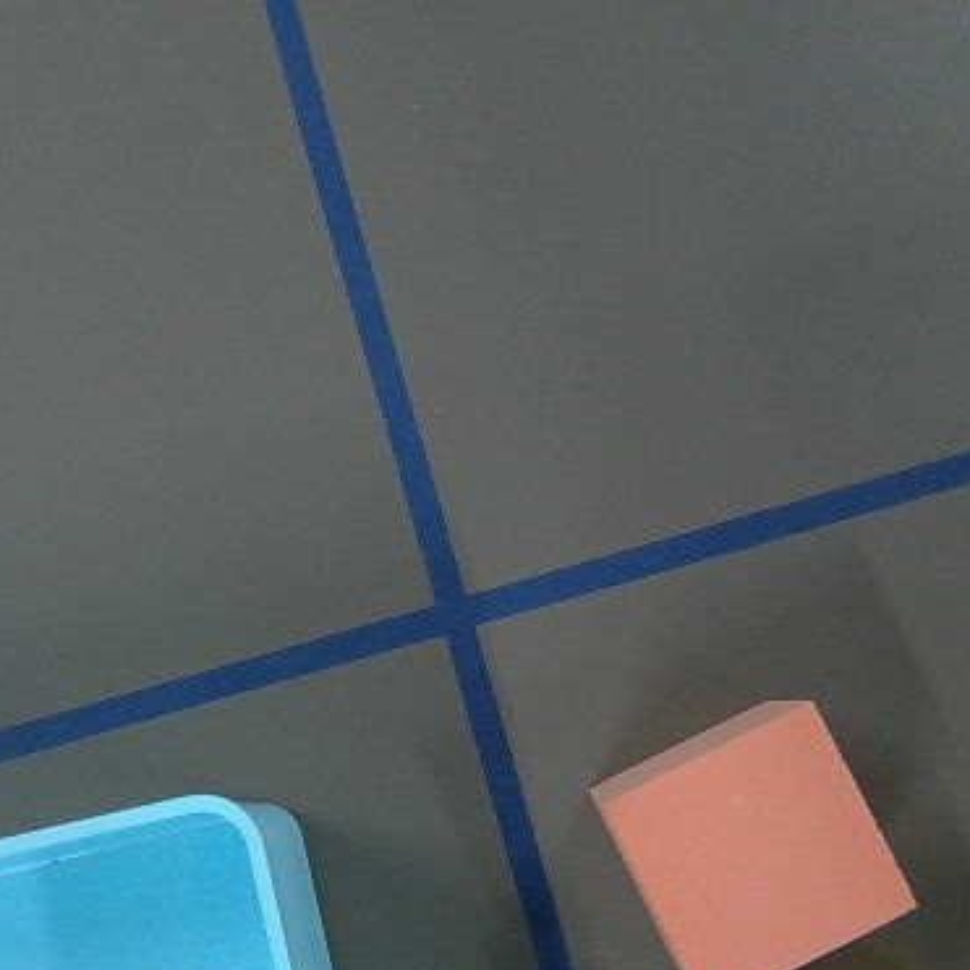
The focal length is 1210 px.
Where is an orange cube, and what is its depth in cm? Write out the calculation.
Pixel: (751, 843)
Edges: (647, 901), (860, 795)
Size in pixels = √((860 − 647)² + (901 − 795)²) = 238 px
Physical size ≈ 6.2 cm
Depth = focal length × physical size / size in pixels = 1210 × 6.2 / 238 = 31.5 cm
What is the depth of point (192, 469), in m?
0.390
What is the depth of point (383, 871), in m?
0.380
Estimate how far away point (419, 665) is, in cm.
38.3
